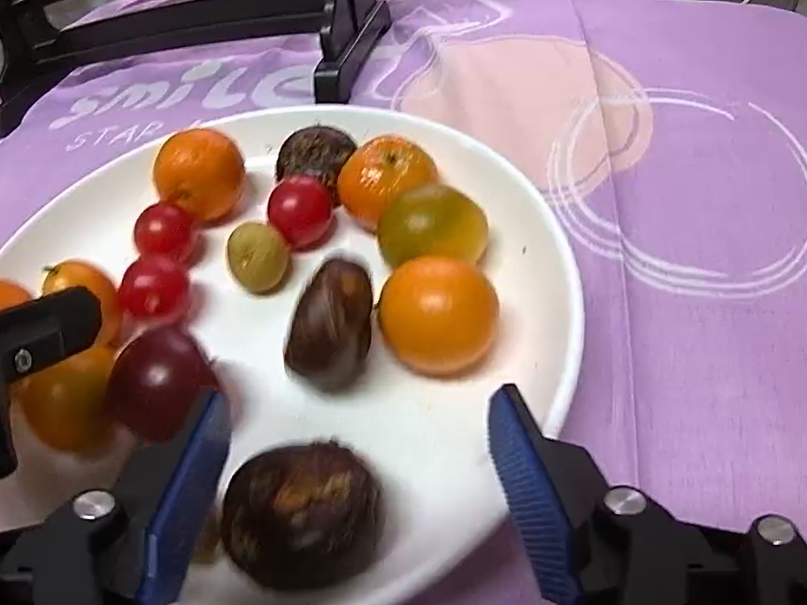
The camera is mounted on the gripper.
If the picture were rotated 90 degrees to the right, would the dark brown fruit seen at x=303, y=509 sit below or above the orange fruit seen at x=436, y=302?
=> above
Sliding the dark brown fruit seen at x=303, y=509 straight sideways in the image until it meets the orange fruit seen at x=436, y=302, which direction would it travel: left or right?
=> right
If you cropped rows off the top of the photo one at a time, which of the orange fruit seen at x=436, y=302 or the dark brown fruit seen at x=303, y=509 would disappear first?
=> the orange fruit
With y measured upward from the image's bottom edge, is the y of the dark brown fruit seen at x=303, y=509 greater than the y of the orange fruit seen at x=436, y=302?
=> no
